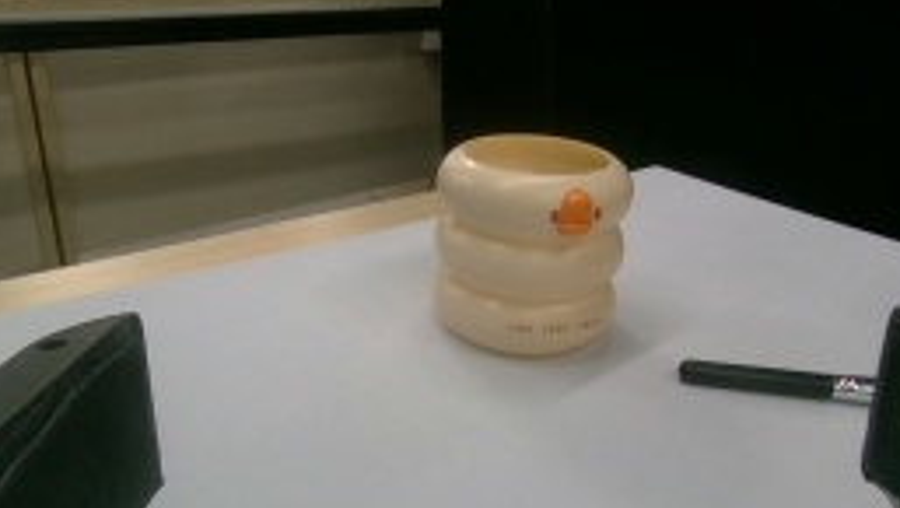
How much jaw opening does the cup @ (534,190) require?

about 95 millimeters

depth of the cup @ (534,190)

about 365 millimeters

